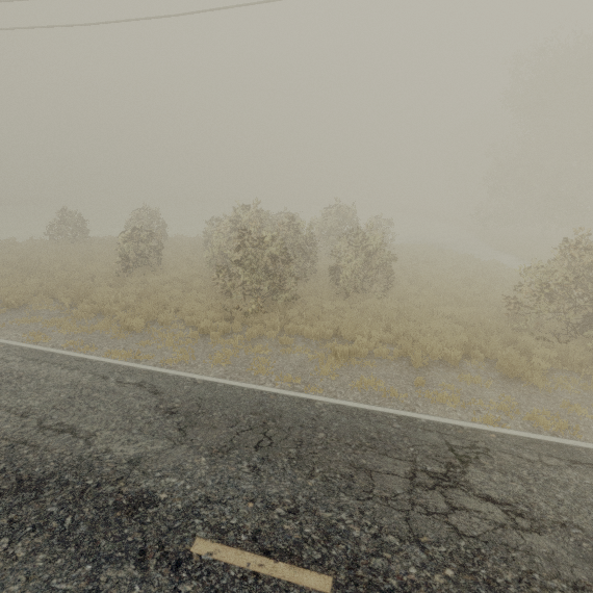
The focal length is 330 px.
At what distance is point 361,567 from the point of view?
12.8ft

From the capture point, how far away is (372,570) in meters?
3.87

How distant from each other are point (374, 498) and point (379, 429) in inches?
64.5

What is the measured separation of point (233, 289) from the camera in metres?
12.5

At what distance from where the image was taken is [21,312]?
12.0m

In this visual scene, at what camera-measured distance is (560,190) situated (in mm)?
26495

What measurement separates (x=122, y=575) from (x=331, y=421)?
388 cm

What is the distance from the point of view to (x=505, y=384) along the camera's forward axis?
8.25 metres

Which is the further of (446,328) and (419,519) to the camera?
(446,328)

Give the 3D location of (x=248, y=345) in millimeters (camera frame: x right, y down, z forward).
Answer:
(-1434, 1494, 9959)

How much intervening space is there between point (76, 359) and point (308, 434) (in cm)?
646

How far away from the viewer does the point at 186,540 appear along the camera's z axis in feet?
13.8

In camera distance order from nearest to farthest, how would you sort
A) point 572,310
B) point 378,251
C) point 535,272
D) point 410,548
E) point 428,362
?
point 410,548 → point 428,362 → point 572,310 → point 535,272 → point 378,251

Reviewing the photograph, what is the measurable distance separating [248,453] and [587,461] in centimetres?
595

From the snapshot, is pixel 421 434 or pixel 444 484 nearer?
pixel 444 484

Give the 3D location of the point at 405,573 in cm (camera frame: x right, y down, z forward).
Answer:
(130, 331, 384)

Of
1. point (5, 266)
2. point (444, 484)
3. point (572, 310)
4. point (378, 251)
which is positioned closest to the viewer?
point (444, 484)

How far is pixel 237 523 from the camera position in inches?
174

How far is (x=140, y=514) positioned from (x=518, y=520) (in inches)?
207

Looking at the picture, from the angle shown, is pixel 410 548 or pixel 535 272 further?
pixel 535 272
